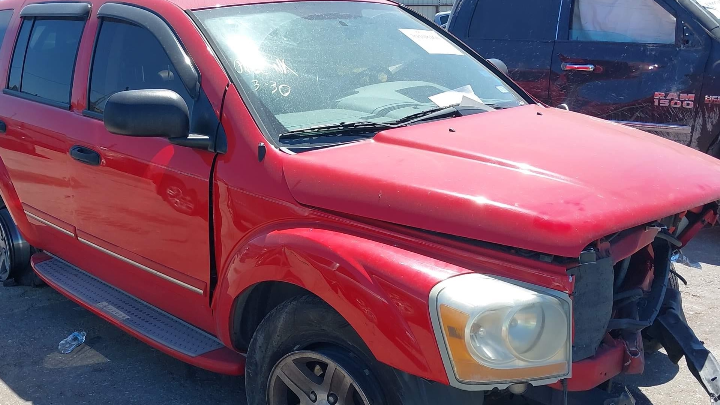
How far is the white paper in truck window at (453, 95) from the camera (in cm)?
346.3
